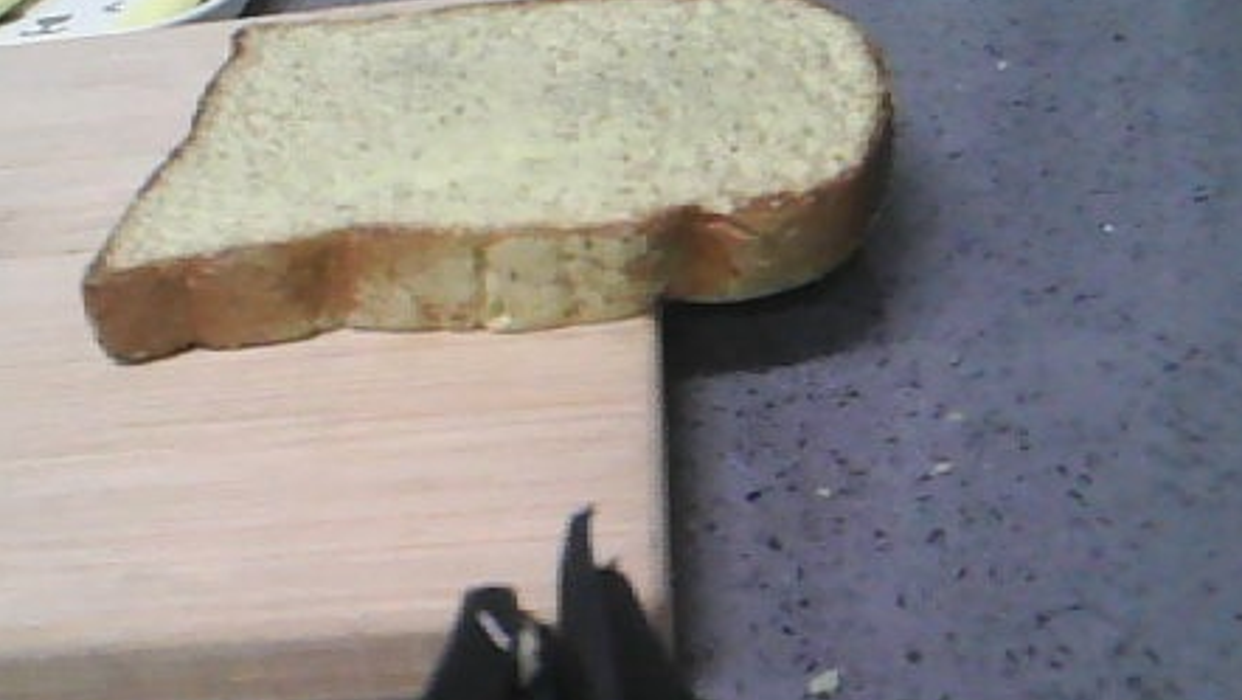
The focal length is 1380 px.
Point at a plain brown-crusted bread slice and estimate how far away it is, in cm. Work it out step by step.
Location: (510, 172)
Opposite edges: (138, 196), (886, 136)
Size in the image = sqrt((886 - 138)^2 + (196 - 136)^2) = 750 px
Physical size: about 13.9 cm
Depth = focal length * physical size / size in the image = 1380 * 13.9 / 750 = 25.6 cm
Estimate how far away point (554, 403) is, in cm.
22.0
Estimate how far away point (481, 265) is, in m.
0.23
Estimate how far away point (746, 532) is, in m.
0.21
